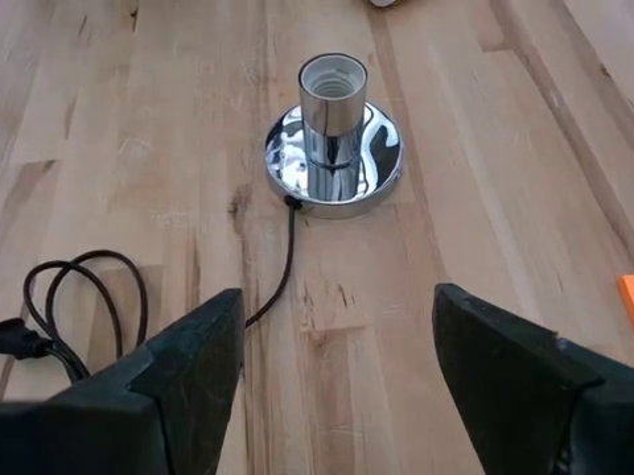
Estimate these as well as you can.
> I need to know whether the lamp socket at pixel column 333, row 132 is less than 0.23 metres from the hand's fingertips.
Yes
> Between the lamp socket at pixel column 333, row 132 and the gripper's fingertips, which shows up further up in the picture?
The lamp socket at pixel column 333, row 132
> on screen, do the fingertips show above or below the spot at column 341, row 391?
Above
